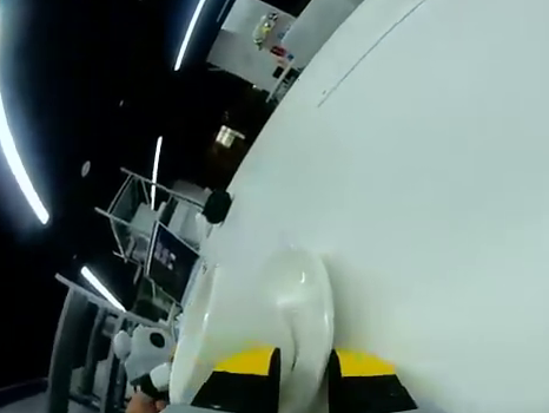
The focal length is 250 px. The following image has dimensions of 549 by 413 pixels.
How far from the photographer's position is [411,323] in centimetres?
8.5

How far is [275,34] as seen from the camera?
3.235 metres

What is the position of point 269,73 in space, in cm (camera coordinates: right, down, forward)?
(-19.0, -299.8, 505.1)

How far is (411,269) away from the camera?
0.100 metres

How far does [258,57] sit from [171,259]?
520.5 cm

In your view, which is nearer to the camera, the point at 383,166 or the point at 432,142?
the point at 432,142

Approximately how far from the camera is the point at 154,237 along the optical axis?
2.893ft

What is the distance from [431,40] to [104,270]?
5.702m

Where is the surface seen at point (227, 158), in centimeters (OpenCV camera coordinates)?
(-110.0, -112.6, 571.2)

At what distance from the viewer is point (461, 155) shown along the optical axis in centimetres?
9.7

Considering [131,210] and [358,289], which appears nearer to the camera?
[358,289]

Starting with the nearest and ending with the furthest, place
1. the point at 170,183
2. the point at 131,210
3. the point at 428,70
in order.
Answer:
1. the point at 428,70
2. the point at 131,210
3. the point at 170,183

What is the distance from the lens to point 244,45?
4.601 m

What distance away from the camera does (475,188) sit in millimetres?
83

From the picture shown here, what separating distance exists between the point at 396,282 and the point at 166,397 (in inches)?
10.01

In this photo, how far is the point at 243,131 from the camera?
5.639 meters

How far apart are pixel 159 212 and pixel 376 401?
9.334 feet

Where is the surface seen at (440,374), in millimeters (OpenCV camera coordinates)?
(59, 61, 60)

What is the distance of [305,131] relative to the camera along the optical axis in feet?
1.300

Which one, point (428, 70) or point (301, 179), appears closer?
point (428, 70)

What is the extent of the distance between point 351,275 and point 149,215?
308.7 cm

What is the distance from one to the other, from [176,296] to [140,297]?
5.513m

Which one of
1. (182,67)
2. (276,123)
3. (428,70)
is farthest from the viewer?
(182,67)
